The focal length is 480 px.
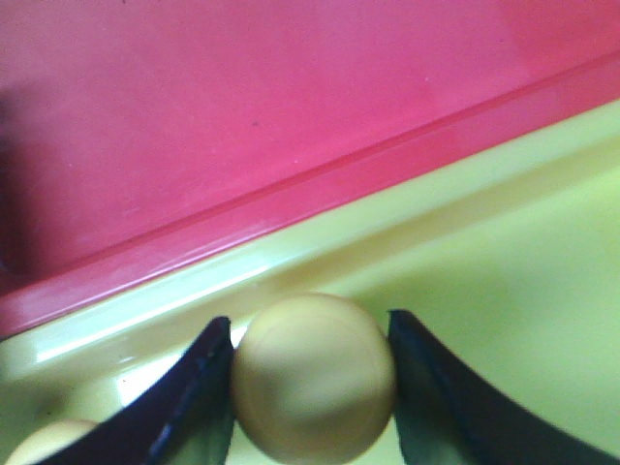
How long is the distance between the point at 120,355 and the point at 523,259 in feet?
0.533

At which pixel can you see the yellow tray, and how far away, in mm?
(505, 262), 193 mm

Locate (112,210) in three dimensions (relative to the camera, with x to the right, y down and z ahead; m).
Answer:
(-0.084, -0.005, 0.207)

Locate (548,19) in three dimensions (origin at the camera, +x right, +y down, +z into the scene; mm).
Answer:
(105, -88, 210)

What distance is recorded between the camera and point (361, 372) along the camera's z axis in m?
0.091

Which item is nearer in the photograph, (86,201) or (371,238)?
(371,238)

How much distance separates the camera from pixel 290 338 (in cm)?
10.4

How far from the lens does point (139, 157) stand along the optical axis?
21.0 cm

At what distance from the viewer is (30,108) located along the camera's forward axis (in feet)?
0.711

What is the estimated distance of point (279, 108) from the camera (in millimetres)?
211

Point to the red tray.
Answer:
(241,117)

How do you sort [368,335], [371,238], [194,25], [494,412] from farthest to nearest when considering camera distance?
[194,25] → [371,238] → [368,335] → [494,412]

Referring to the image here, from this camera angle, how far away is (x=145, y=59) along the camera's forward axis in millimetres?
218

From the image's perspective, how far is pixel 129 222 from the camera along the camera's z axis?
0.205 metres

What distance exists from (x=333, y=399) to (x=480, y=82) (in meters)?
0.161

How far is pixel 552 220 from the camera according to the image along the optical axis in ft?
0.640

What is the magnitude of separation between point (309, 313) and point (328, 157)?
109 mm

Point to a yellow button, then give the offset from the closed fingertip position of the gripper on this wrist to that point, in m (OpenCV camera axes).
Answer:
(313, 378), offset (-0.002, 0.000, -0.018)

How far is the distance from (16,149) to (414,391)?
0.207m

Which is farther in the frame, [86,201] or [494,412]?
[86,201]
